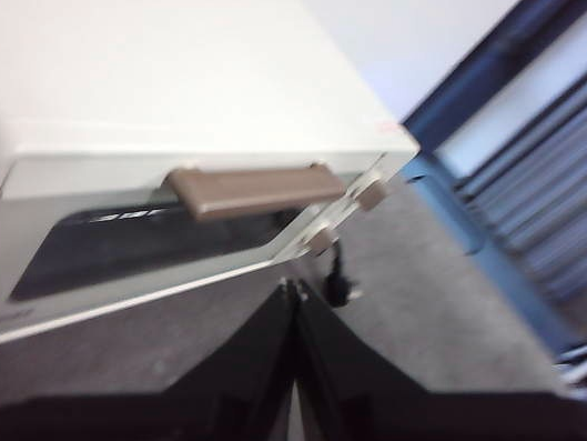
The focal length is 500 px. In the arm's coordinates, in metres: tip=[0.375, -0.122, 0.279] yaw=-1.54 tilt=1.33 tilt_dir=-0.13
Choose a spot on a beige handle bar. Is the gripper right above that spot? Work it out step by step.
Beige handle bar: at (255, 190)
Going straight down, the gripper lands at: (184, 430)
Gap right in the image ≈ 0.018 m
Gap up in the image ≈ 0.145 m
Image right, in the arm's axes = (cos(yaw), sin(yaw)) = (cos(-1.54), sin(-1.54)) = (0.031, -1.000)
Image up, in the arm's axes = (-sin(yaw), cos(yaw)) = (1.000, 0.031)
Move = gap right × image right + gap up × image up = 0.018 × (0.031, -1.000) + 0.145 × (1.000, 0.031) = (0.146, -0.014) m
Target = tip + move = (0.375, -0.122) + (0.146, -0.014) = (0.521, -0.136) m
Length of the move = √(0.146² + (-0.014)²) = 0.147 m
Lined up (within 0.02 m)? 0.147 ≥ 0.02, so no
